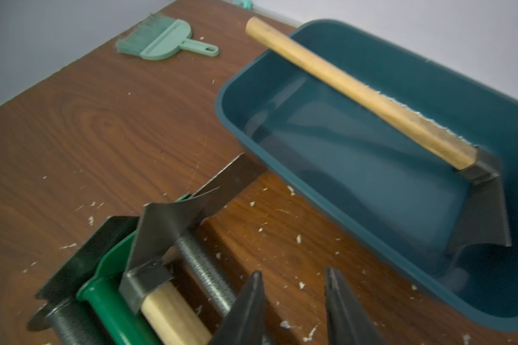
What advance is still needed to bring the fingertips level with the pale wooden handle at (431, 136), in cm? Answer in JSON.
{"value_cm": 16.1}
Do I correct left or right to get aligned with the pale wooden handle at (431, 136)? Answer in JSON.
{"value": "right"}
